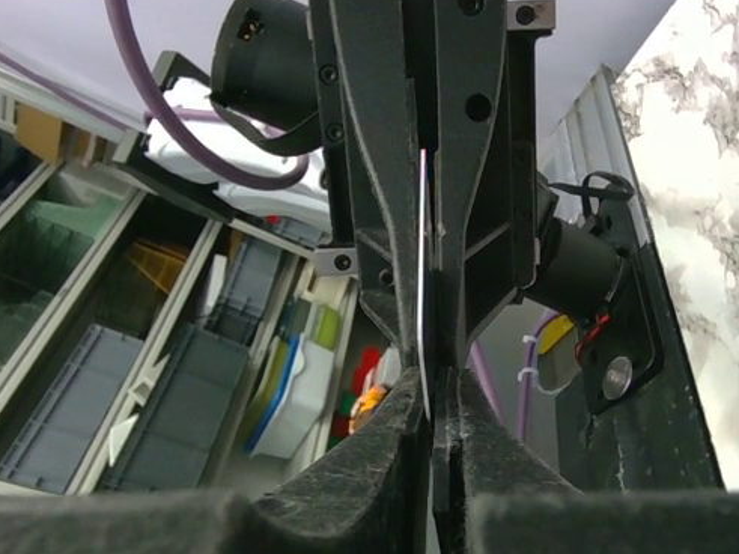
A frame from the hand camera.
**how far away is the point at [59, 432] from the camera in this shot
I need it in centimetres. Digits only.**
201.8

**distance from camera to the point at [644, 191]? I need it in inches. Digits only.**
18.8

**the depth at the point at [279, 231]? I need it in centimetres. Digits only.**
265.1

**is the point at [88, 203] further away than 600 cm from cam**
no

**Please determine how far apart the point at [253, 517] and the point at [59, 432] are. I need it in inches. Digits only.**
87.1

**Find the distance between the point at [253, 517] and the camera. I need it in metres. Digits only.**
0.037

